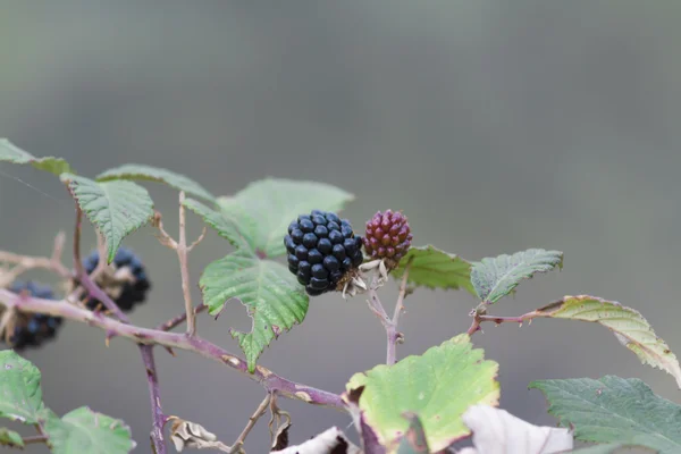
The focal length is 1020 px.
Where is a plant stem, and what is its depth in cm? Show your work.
Pixel: (185, 268)
Edges: (179, 192), (191, 335)
Size in pixels = √((191 - 179)² + (335 - 192)²) = 144 px
True size ≈ 3.5 cm
Distance from the camera = focal length · true size / size in pixels = 1020 · 3.5 / 144 = 24.8 cm
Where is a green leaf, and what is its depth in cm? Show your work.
Pixel: (427, 392)
Edges: (361, 410), (496, 372)
Size in pixels = √((496 - 361)² + (410 - 372)²) = 140 px
True size ≈ 2.9 cm
Distance from the camera = focal length · true size / size in pixels = 1020 · 2.9 / 140 = 21.1 cm
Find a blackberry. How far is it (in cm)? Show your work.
Pixel: (321, 251)
Edges: (321, 211), (321, 293)
Size in pixels = 293 - 211 = 82 px
True size ≈ 2.0 cm
Distance from the camera = focal length · true size / size in pixels = 1020 · 2.0 / 82 = 24.9 cm
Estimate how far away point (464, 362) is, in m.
0.216
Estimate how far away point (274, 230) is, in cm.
29.4
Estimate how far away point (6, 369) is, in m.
0.222
